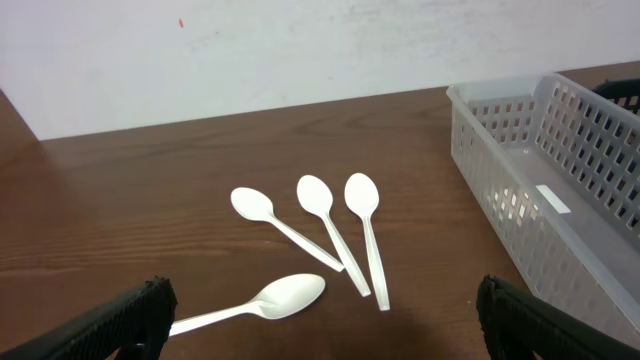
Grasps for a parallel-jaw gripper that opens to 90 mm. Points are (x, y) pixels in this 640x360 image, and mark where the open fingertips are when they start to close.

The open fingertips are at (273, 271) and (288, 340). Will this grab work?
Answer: Yes

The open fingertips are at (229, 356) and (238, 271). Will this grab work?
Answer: No

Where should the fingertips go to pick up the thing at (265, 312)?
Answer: [[271, 278], [286, 333]]

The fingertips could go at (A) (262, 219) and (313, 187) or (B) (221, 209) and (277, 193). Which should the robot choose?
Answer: B

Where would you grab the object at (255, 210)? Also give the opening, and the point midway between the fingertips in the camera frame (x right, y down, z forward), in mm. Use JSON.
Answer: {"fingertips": [[226, 226], [281, 193]], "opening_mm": 75, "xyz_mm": [-78, 34, 377]}

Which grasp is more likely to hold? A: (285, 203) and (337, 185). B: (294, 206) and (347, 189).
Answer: A

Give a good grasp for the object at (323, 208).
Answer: [[293, 202], [335, 191]]

